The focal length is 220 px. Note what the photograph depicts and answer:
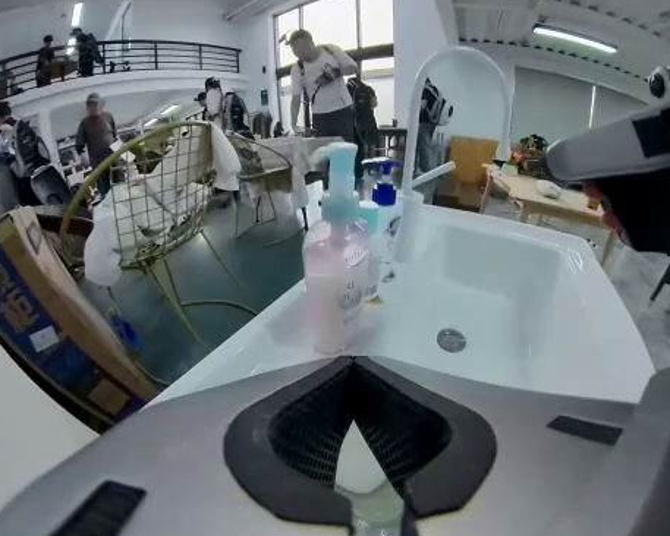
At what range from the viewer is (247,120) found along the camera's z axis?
1938 mm

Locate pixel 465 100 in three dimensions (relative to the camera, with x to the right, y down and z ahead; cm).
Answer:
(229.8, -296.6, 293.2)

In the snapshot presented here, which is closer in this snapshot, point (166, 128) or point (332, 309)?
point (332, 309)

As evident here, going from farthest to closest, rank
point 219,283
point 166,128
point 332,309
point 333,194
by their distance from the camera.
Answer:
point 219,283 > point 166,128 > point 332,309 > point 333,194

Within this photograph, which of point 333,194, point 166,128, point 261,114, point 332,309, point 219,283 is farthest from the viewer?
point 261,114

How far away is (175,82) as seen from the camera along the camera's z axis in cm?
325.4

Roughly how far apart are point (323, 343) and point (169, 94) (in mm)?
5976

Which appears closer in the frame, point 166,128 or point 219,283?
point 166,128

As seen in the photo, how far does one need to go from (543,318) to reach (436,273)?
254 mm

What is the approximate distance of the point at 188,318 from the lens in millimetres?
940

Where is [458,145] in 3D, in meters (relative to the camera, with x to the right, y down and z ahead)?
(2.150, -2.133, 3.222)

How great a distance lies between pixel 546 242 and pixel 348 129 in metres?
1.815

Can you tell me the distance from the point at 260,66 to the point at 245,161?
17.913 ft

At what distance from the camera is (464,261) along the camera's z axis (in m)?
0.470

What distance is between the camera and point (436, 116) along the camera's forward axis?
2.746 meters

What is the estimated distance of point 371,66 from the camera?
341.5cm

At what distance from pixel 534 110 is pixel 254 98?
248.18 inches

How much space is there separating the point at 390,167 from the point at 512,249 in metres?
0.374

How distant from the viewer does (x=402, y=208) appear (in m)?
0.276

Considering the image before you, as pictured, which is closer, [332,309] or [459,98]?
[332,309]

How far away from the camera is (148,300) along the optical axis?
1.015 meters

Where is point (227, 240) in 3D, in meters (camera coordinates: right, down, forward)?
(-0.809, -0.195, 1.592)

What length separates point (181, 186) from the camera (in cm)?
48.8
